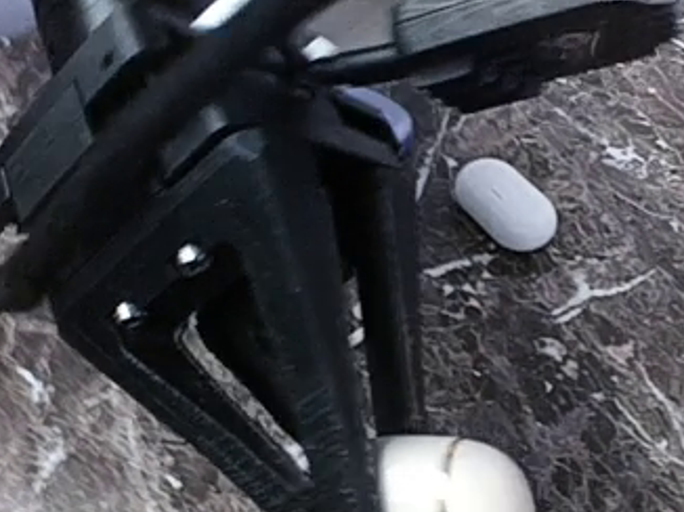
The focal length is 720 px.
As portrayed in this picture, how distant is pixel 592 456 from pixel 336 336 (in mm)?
225

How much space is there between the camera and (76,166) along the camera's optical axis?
0.410ft

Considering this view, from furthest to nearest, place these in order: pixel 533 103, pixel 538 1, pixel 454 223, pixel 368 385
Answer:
pixel 533 103
pixel 454 223
pixel 368 385
pixel 538 1

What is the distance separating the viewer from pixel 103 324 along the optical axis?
14.4cm

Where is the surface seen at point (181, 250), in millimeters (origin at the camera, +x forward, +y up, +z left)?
(134, 1, 30)

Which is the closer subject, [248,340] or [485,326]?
[248,340]

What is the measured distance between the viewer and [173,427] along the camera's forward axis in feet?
0.474

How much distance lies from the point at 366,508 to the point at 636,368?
0.251 m

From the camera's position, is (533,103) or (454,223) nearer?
(454,223)

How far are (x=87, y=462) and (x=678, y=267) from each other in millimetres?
330

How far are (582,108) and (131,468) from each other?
1.196ft

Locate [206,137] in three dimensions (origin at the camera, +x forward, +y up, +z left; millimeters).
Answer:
(126, 21, 24)

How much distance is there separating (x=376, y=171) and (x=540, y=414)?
0.666ft

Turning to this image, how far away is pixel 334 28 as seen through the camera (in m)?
0.147

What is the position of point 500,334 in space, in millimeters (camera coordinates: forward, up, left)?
(355, -40, -80)

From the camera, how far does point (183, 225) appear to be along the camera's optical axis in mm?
132

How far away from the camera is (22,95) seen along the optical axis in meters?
0.525

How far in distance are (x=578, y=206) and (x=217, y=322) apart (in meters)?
0.303

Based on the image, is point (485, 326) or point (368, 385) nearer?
point (368, 385)

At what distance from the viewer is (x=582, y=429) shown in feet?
1.041

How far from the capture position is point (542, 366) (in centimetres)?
34.2

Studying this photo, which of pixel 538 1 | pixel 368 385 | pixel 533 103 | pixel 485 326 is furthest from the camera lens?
pixel 533 103

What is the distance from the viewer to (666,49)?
1.692 ft
